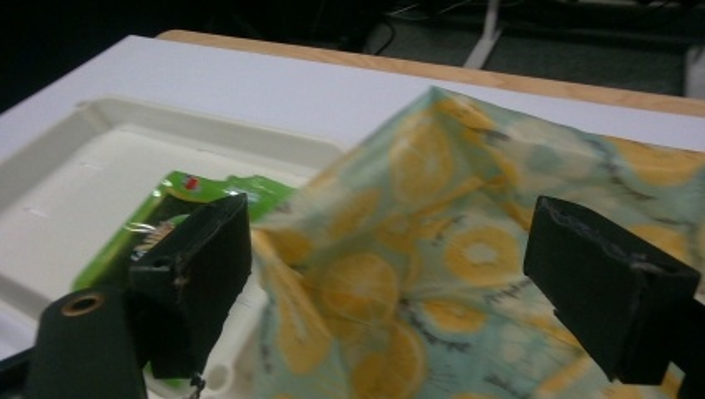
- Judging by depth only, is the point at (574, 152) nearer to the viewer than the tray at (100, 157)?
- Yes.
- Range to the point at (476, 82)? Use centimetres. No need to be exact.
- Approximately 41 cm.
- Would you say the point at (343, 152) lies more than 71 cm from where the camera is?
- No.
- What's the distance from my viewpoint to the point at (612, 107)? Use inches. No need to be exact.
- Approximately 13 in.
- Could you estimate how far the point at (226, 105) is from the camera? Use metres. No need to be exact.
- Approximately 0.41 m.
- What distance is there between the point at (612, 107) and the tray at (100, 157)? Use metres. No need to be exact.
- Approximately 0.51 m.
